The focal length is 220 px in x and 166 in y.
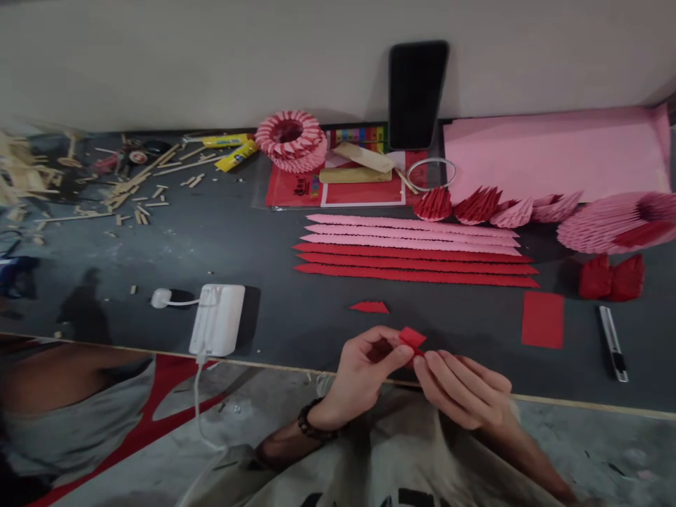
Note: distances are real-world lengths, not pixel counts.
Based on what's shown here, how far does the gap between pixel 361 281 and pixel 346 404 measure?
0.682 ft

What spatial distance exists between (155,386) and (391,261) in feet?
3.303

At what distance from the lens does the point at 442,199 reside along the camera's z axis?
287 mm

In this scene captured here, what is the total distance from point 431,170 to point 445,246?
0.616 ft

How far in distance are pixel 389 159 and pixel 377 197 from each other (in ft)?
0.297

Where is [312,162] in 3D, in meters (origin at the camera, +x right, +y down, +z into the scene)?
(-0.043, -0.219, 0.421)

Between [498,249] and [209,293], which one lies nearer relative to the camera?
[498,249]

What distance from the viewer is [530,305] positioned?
296 millimetres

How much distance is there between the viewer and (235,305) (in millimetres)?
405

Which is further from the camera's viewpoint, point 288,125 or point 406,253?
point 288,125

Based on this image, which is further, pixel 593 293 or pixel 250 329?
pixel 250 329

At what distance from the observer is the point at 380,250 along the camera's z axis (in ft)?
1.223

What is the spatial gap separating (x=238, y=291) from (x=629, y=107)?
0.775m

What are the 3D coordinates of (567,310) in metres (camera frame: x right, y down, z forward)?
(0.339, 0.110, 0.285)

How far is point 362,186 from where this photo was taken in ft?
1.350

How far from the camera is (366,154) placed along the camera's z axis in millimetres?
408

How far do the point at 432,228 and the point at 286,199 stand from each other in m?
0.279

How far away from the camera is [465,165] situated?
36.7cm

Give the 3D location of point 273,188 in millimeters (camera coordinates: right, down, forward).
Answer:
(-121, -169, 457)

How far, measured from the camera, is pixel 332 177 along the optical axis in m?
0.425

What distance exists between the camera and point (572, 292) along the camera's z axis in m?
0.287
